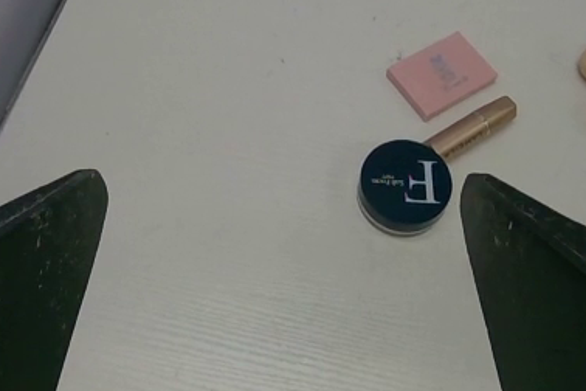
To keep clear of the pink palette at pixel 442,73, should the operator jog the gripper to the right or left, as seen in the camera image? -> left
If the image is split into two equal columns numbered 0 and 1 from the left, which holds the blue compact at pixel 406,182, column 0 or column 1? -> column 1
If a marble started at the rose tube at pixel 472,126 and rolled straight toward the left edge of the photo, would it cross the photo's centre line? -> yes
